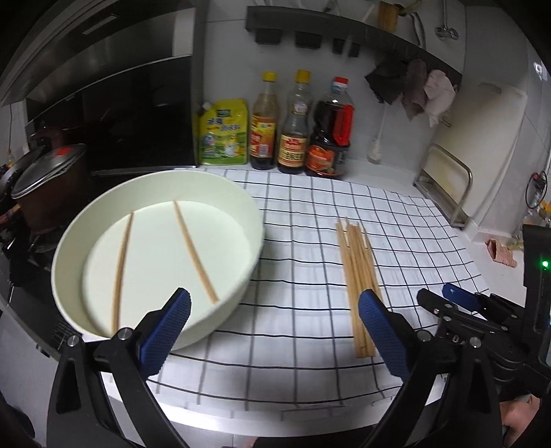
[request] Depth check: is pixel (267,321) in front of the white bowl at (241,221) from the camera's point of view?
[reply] Yes
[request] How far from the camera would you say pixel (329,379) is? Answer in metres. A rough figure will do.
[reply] Close to 0.18 m.
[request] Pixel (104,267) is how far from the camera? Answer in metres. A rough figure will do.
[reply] Depth: 0.22 m.
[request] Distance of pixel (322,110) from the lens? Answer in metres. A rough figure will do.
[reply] 0.41 m, roughly.
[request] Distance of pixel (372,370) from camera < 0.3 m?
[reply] Yes
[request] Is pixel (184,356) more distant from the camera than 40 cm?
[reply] No
